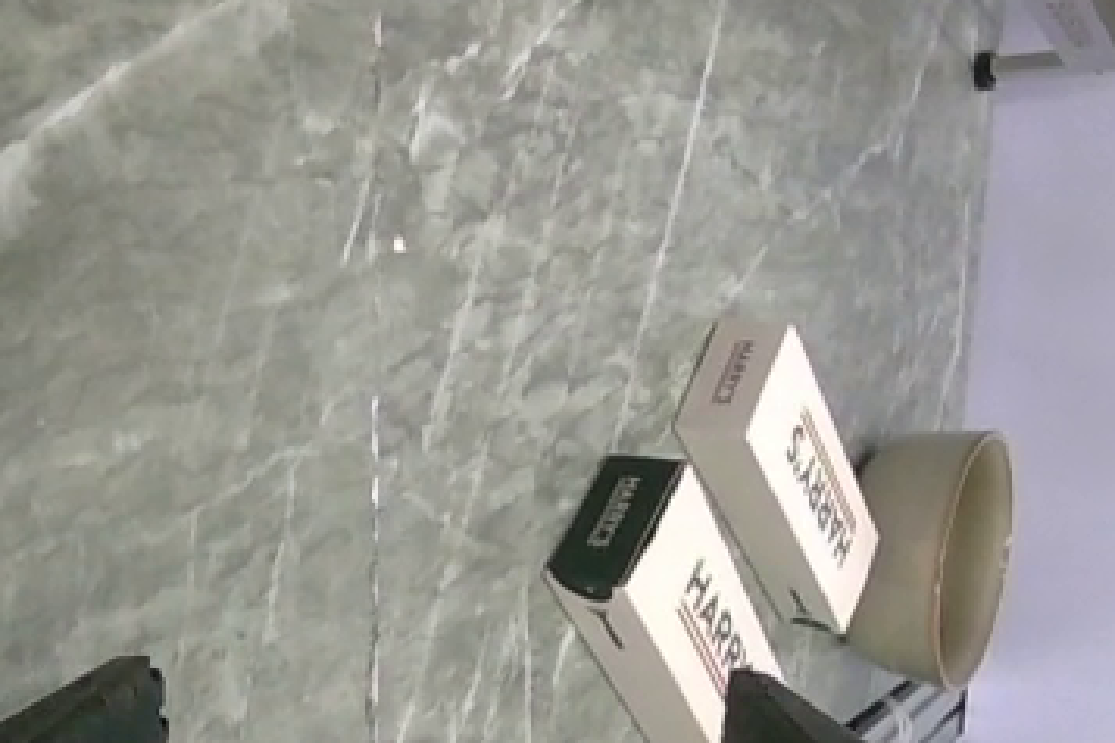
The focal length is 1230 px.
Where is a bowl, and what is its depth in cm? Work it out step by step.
Pixel: (932, 541)
Endpoints: (922, 683), (941, 431)
Size in pixels = √((941 − 922)² + (683 − 431)²) = 253 px
Real size ≈ 13.6 cm
Depth = focal length × real size ÷ size in pixels = 1230 × 13.6 ÷ 253 = 66.1 cm
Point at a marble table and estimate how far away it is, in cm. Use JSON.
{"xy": [120, 260], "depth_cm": 27.0}
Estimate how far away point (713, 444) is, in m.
0.480
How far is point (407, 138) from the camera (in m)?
0.340
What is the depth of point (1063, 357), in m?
0.829
